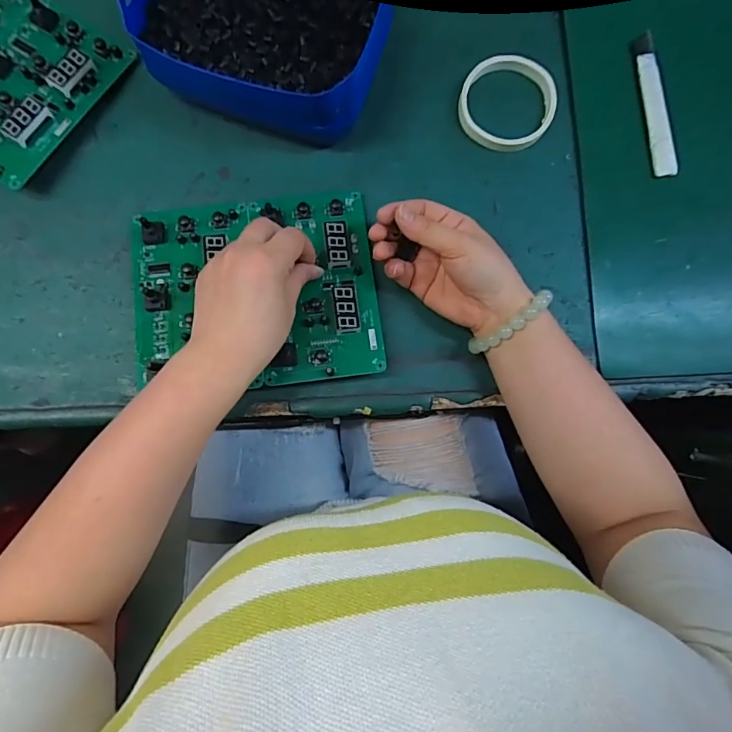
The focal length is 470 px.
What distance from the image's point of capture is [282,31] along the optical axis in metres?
0.417

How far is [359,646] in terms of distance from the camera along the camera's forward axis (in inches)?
8.06

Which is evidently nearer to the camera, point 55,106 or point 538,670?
point 538,670

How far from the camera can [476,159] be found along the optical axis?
441 mm

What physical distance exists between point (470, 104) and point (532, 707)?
452 millimetres

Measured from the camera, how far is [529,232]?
44.0 cm

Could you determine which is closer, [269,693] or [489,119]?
[269,693]

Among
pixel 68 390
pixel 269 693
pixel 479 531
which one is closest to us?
pixel 269 693

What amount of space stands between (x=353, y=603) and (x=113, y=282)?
342 mm

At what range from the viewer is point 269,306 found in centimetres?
32.6

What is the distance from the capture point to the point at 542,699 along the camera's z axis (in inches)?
7.17

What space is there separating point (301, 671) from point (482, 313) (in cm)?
27.6

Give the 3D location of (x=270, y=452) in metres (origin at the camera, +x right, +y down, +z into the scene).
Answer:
(-0.093, 0.085, 0.462)

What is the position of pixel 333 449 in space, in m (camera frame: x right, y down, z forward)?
(-0.035, 0.090, 0.510)

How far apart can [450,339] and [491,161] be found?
0.575 ft

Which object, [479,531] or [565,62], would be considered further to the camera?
[565,62]

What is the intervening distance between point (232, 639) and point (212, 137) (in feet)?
1.337

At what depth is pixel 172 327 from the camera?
0.395 meters

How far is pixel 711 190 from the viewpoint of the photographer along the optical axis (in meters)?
0.454

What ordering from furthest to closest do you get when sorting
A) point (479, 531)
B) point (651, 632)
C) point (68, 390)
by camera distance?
point (68, 390)
point (479, 531)
point (651, 632)

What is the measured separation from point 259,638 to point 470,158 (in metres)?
0.417

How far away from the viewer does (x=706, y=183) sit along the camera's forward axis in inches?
17.94

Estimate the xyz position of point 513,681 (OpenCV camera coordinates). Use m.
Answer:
(0.059, 0.126, 0.188)
